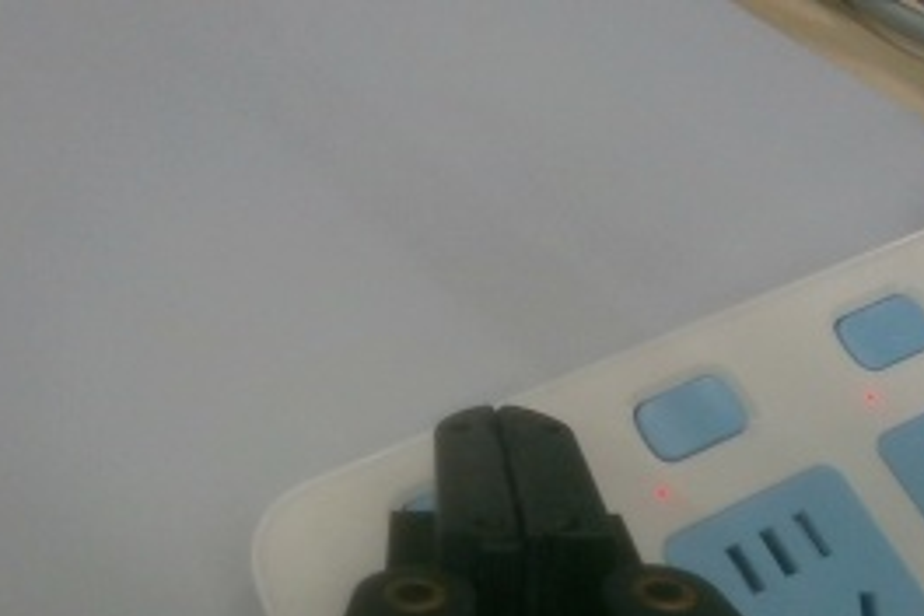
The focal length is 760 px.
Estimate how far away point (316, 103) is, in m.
0.192
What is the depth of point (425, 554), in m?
0.085
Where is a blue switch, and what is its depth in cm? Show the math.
Position in the image: (887, 330)
Edges: (874, 305), (901, 359)
Size in the image = sqrt((901 - 874)**2 + (359 - 305)**2) = 60 px
Actual size ~ 1.1 cm
Distance from the camera = focal length * actual size / size in the image = 760 * 1.1 / 60 = 13.9 cm
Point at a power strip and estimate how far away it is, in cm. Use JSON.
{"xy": [876, 446], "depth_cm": 12.5}
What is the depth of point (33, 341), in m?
0.161
